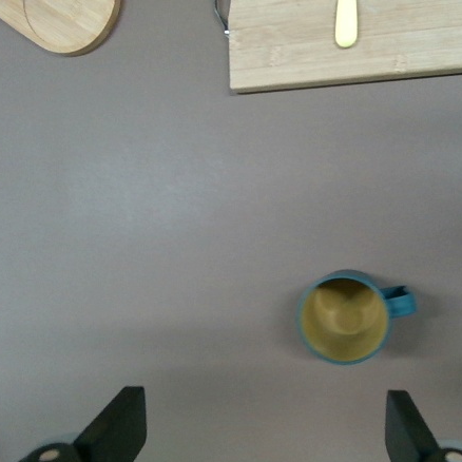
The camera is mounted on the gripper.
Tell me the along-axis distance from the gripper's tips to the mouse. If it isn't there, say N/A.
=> N/A
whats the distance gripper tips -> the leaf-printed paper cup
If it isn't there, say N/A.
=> N/A
Can the camera see the cup right now?
=> yes
